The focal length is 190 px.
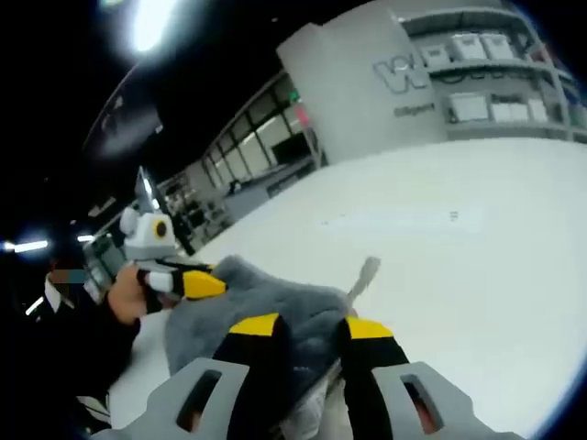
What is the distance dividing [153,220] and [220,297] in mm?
155

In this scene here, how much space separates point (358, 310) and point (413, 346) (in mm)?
65

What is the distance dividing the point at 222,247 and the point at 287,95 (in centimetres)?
352.0

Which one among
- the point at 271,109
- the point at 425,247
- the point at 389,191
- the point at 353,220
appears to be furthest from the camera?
the point at 271,109

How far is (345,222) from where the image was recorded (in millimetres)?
339

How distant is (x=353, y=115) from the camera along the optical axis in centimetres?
212.6

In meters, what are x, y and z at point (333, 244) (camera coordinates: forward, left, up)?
(0.292, -0.041, -0.022)

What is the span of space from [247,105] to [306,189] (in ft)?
13.180

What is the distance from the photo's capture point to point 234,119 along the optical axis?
154.86 inches

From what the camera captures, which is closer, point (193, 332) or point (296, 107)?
point (193, 332)

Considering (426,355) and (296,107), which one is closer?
(426,355)

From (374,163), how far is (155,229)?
2.293ft

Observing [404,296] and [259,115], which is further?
[259,115]

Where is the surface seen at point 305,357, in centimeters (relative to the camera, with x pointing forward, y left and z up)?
(9.8, 0.0, -7.6)

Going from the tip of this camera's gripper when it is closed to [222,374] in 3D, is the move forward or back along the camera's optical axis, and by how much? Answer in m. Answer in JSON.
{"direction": "back", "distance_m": 0.073}

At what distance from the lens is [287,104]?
3.098m

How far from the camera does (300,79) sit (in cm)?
208.8

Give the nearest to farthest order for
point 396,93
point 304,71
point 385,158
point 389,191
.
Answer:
1. point 389,191
2. point 385,158
3. point 396,93
4. point 304,71

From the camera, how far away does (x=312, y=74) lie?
1.985m

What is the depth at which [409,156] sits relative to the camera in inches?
22.60

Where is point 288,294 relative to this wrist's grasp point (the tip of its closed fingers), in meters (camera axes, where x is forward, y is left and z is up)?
(0.014, 0.025, 0.005)

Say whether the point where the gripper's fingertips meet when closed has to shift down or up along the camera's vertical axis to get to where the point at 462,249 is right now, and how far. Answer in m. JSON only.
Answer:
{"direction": "up", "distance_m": 0.034}

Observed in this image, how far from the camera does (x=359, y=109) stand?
80.47 inches

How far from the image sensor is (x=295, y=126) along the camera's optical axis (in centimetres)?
327.1

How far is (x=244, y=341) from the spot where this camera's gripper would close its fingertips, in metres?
0.065

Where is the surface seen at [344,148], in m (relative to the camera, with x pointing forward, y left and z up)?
(2.446, -0.518, 1.101)

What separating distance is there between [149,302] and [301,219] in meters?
0.359
